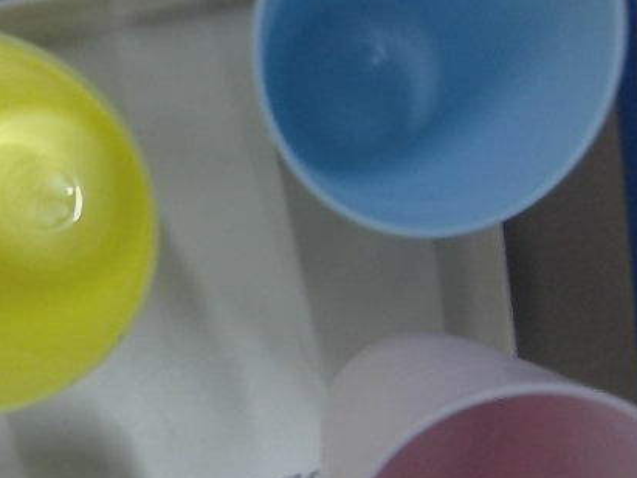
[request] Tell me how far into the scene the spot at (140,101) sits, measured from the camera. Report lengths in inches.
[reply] 9.6 in.
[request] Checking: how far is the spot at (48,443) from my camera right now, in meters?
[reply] 0.252 m.
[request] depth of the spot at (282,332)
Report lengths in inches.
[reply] 10.6 in.
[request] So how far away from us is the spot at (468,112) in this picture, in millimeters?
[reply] 223 mm.
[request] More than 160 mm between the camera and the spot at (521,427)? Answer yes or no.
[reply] Yes.
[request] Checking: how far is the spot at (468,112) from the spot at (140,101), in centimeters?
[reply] 10.8 cm.
